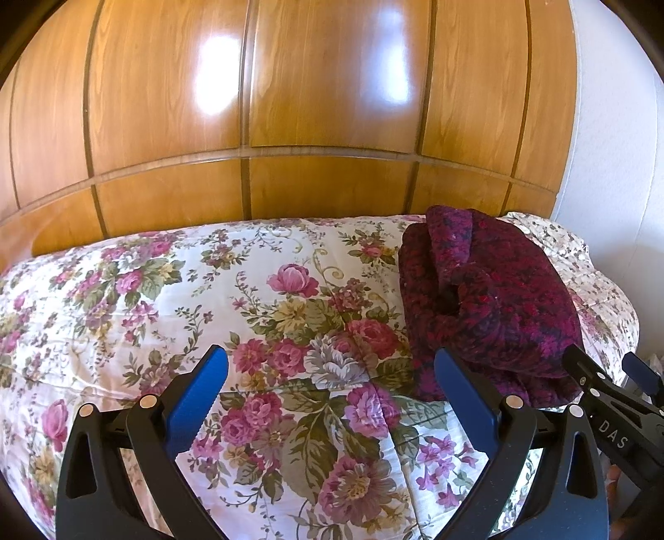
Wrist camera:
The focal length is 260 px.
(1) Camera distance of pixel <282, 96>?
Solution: 39.7 centimeters
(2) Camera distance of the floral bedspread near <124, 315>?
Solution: 25.1 centimeters
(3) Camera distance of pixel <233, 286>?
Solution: 31.0 centimeters
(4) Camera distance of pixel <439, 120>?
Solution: 48.5 centimeters
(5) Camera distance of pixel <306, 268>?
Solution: 35.0 centimeters
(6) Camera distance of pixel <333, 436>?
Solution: 17.2 centimeters
